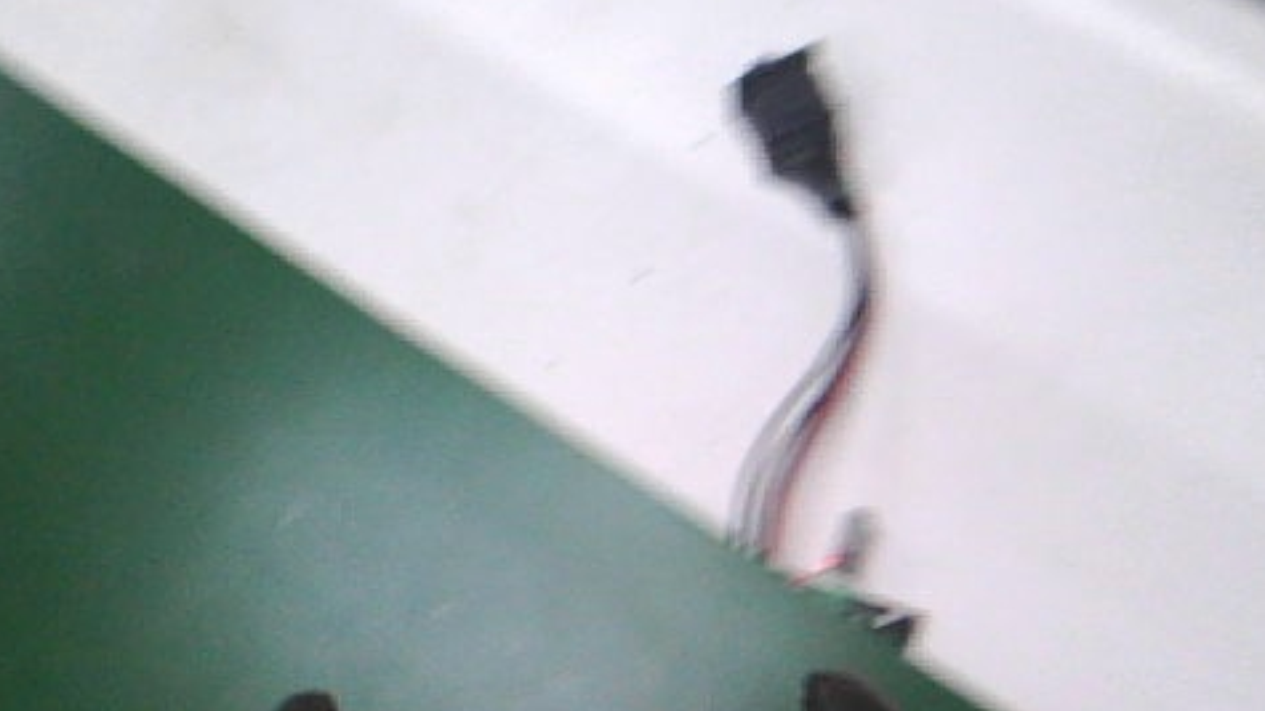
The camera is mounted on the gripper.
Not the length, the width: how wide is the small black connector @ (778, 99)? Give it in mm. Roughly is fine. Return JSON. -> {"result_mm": 16}
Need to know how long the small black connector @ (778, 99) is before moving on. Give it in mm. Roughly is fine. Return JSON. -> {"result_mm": 34}
